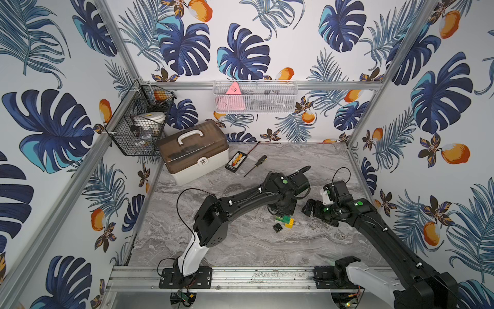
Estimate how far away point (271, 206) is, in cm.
74.2
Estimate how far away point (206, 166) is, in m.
0.977
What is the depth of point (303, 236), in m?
0.868
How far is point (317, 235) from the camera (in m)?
0.873
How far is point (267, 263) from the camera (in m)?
0.798
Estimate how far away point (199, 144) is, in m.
0.954
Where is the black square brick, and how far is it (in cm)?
(277, 228), 87.2 cm
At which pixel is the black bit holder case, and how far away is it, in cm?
(236, 161), 111.4 cm
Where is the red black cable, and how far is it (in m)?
(258, 143), 1.234 m
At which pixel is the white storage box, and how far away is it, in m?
(191, 153), 0.901 m
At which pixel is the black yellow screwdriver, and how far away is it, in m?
(261, 160), 1.116 m
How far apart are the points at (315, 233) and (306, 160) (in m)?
0.437
